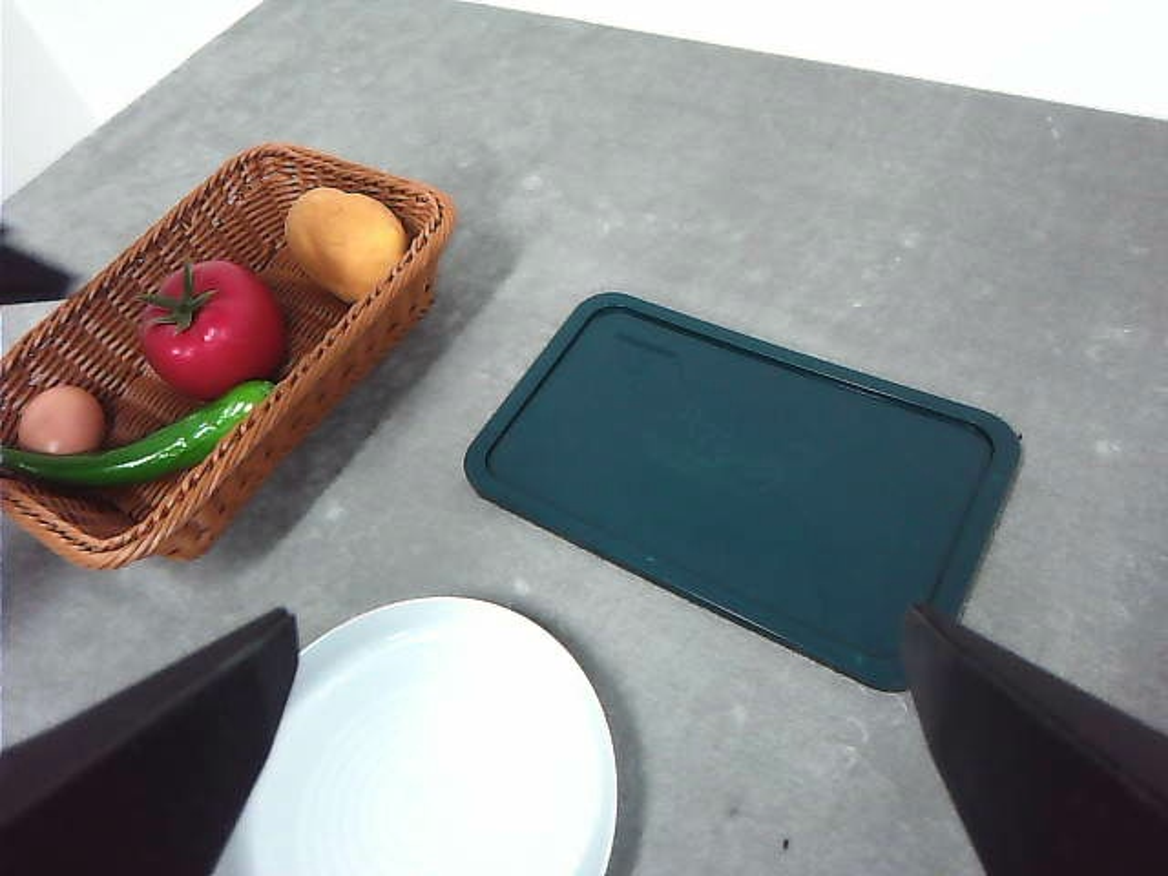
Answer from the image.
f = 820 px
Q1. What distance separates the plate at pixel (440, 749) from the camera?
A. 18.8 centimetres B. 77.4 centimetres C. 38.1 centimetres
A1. C. 38.1 centimetres

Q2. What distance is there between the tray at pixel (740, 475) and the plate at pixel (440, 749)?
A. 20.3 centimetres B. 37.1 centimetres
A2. A. 20.3 centimetres

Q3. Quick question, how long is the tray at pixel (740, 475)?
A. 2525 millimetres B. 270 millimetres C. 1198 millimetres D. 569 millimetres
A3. B. 270 millimetres

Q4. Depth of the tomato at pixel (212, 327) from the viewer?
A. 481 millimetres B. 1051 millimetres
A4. A. 481 millimetres

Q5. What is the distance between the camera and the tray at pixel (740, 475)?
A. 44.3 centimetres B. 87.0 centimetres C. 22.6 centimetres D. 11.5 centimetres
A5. A. 44.3 centimetres

